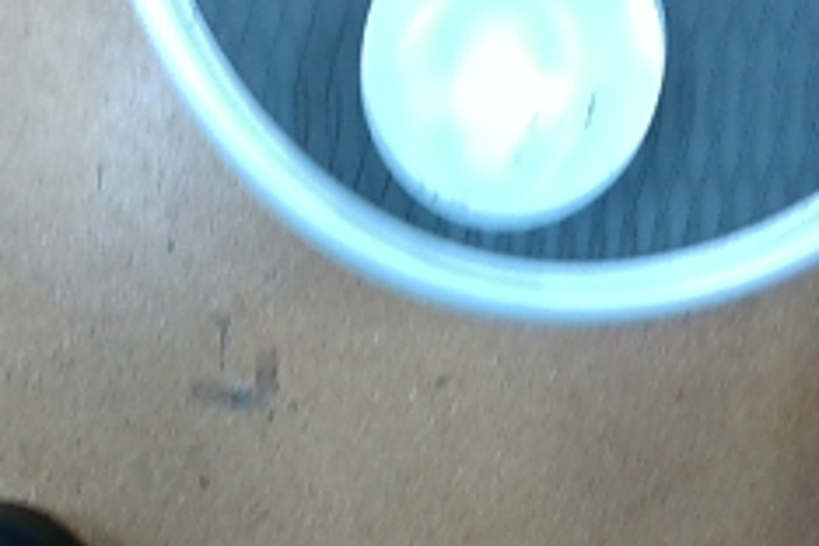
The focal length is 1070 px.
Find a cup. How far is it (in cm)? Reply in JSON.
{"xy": [512, 96], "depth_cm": 32.3}
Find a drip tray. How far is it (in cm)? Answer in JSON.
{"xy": [288, 103], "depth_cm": 34.1}
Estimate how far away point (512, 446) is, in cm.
54.8
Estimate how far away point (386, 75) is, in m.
0.28
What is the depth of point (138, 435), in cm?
55.1
